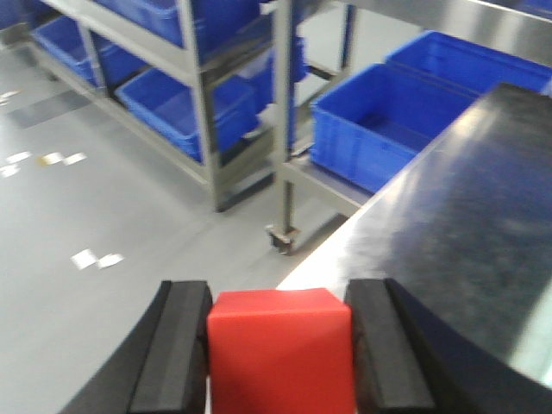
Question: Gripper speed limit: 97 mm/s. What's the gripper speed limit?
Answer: 97 mm/s.

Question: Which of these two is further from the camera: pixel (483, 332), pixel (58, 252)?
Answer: pixel (58, 252)

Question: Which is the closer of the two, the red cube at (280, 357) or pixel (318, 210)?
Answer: red cube at (280, 357)

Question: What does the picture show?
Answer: A black gripper holds a red block near a dark, shiny surface, with blue bins on metal racks and a grey floor behind.

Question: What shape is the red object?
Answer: Roughly a cube, with rounded edges.

